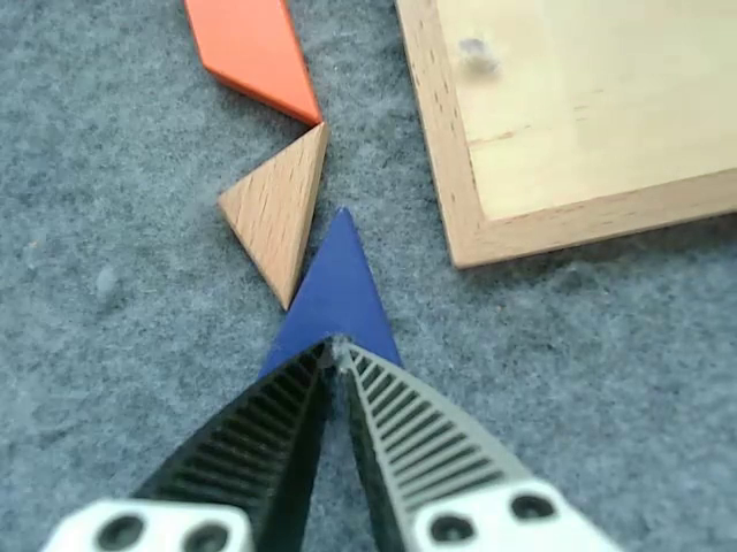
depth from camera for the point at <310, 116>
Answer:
Estimated at 133 mm.
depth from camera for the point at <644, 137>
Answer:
Estimated at 127 mm.
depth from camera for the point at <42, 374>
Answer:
Estimated at 146 mm.
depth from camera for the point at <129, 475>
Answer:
Estimated at 141 mm.
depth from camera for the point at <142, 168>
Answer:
Estimated at 146 mm.
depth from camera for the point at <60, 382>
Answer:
Estimated at 145 mm.
